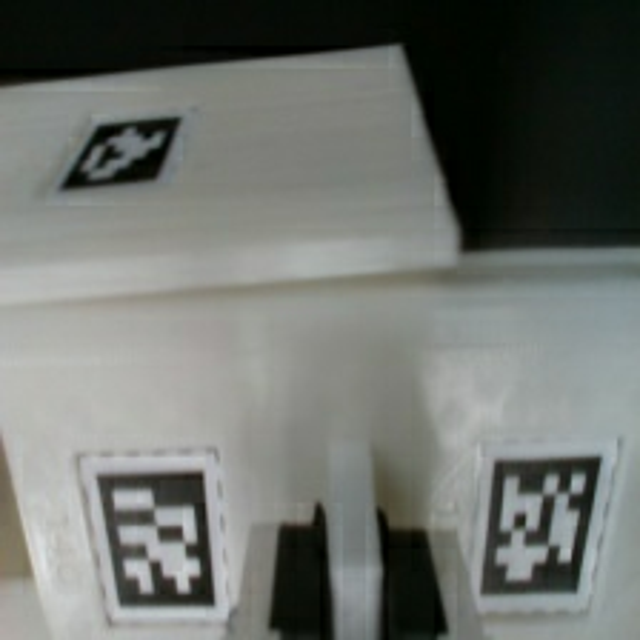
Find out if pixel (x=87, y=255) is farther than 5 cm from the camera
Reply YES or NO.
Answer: YES.
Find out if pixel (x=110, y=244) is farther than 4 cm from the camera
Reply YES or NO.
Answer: YES.
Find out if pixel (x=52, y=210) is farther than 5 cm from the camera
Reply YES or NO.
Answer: YES.
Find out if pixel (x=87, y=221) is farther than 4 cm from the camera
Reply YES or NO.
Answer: YES.
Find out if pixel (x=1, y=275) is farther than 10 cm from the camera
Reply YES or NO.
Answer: NO.
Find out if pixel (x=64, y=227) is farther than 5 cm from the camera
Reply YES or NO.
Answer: YES.
